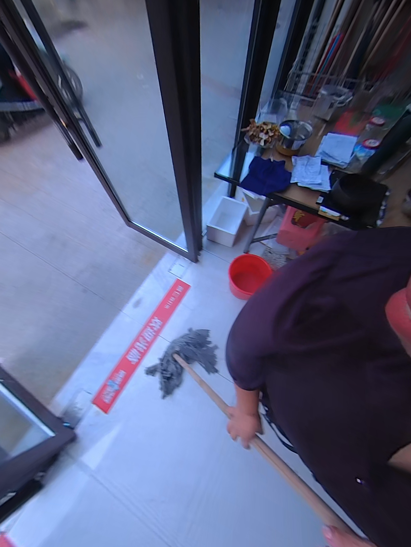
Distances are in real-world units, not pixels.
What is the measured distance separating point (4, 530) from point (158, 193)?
8.427 ft

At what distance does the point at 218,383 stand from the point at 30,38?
6.367 ft

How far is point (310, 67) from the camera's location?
155.3cm

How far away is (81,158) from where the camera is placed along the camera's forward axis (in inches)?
43.20

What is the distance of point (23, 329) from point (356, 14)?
3.737 meters

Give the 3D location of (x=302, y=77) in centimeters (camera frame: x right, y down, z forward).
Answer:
(72.0, -144.9, 131.5)

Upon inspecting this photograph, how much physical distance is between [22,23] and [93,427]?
197.6cm

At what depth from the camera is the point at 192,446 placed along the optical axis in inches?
43.78

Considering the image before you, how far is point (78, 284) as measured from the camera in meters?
1.589

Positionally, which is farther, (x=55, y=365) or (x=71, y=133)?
(x=55, y=365)

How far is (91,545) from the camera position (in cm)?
116.6

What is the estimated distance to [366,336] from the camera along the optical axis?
156 millimetres

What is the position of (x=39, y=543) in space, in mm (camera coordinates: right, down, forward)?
(-962, 1566, 1029)

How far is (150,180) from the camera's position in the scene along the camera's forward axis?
6.601 feet

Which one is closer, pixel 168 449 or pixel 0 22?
pixel 0 22

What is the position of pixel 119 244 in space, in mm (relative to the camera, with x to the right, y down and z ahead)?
(-873, -298, 1814)

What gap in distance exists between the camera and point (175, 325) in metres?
1.369

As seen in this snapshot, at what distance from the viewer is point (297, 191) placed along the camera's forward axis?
83.8 centimetres

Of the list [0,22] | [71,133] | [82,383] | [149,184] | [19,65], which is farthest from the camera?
[149,184]

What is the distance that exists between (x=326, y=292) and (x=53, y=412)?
1.680 m

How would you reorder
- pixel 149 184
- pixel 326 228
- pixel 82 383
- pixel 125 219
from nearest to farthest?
pixel 82 383 < pixel 326 228 < pixel 125 219 < pixel 149 184

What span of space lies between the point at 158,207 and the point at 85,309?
1.273 meters

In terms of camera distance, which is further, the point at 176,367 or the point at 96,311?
the point at 96,311
